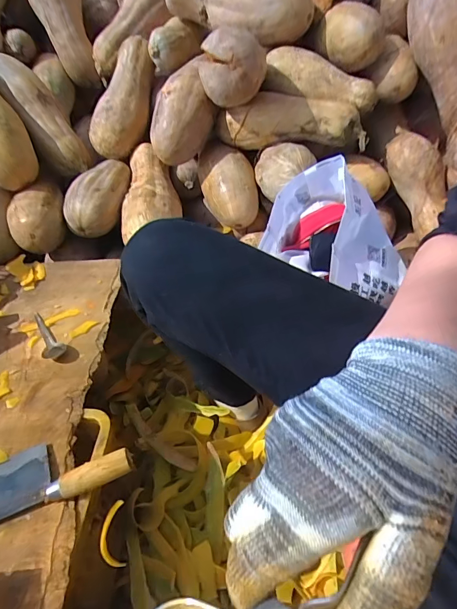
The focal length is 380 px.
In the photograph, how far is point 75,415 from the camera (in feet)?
1.815

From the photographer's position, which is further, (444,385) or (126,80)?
(126,80)

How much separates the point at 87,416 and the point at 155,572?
25.8 cm

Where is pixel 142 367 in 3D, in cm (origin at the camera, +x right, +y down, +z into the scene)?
(-20.9, 15.3, 92.0)

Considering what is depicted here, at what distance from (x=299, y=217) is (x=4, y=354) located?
0.613 m

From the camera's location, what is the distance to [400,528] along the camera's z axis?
0.152m

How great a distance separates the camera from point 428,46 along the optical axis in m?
0.822

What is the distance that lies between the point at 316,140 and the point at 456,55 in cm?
33.8

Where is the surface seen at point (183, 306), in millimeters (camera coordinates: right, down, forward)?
(-50, 2, 422)

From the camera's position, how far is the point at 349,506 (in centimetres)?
15.0

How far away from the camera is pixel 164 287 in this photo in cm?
41.9

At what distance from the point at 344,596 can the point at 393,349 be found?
11.1 centimetres

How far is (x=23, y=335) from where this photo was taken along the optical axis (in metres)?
0.694

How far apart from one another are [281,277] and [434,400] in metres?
0.259

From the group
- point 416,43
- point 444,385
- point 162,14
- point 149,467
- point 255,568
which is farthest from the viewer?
point 162,14

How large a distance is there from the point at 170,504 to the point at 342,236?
0.526m

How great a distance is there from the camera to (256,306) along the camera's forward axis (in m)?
0.390

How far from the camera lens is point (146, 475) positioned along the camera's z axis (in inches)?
26.93

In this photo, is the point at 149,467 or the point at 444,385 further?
the point at 149,467

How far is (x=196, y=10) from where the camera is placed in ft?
2.952

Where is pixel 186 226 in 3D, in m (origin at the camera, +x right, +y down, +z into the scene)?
(-0.050, -0.093, 0.454)

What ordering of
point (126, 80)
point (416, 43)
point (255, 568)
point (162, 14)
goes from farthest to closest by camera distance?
1. point (162, 14)
2. point (126, 80)
3. point (416, 43)
4. point (255, 568)

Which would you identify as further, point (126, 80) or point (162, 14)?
point (162, 14)
